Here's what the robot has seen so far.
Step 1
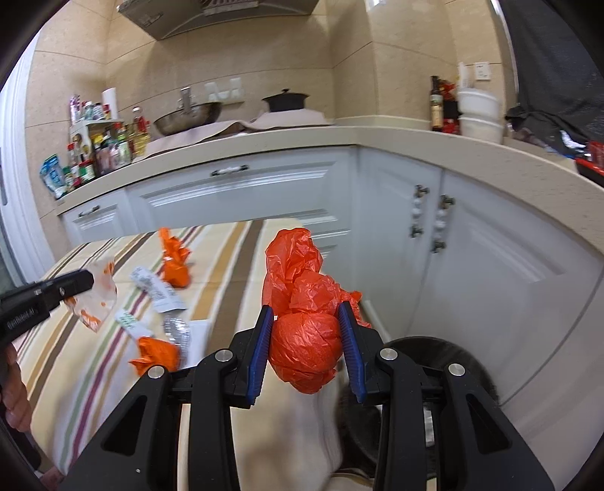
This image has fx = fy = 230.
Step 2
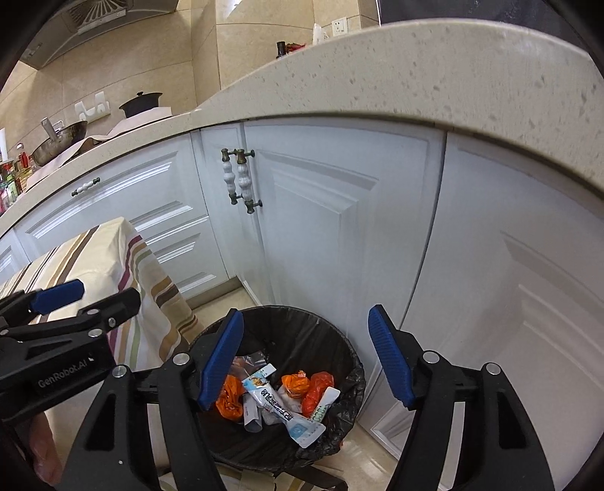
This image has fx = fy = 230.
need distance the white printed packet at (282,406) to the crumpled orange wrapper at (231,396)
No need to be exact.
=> roughly 94 millimeters
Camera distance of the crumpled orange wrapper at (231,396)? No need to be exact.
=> roughly 301 millimeters
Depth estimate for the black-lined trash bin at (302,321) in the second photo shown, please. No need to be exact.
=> roughly 372 millimeters
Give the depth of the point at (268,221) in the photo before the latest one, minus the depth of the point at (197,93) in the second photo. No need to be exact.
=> -428 millimeters
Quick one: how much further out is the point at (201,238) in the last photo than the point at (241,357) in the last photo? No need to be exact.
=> roughly 432 millimeters
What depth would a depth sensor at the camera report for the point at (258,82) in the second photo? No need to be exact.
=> roughly 201 millimeters
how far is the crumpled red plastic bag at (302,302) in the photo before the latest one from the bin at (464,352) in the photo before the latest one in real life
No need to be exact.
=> roughly 404 millimeters
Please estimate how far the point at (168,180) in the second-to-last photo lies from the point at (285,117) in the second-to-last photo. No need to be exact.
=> roughly 465 millimeters
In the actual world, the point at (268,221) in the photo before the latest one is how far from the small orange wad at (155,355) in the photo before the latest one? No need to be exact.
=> roughly 350 millimeters
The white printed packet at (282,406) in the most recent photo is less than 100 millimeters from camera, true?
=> no
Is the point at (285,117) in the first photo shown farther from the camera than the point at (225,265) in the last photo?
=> no
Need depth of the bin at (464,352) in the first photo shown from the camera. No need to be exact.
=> roughly 331 millimeters
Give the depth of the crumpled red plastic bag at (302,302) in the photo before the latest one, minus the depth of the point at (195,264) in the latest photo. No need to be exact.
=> -735 millimeters
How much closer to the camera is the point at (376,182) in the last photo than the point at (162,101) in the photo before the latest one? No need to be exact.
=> 692 millimeters
